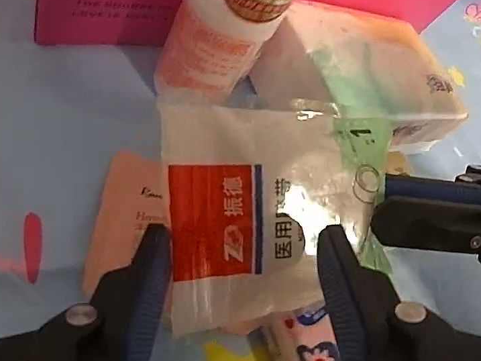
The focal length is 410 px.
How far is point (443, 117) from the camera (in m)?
0.230
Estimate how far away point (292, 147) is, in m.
0.134
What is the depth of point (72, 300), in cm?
14.0
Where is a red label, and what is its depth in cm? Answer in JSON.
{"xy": [212, 199], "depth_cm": 12.3}
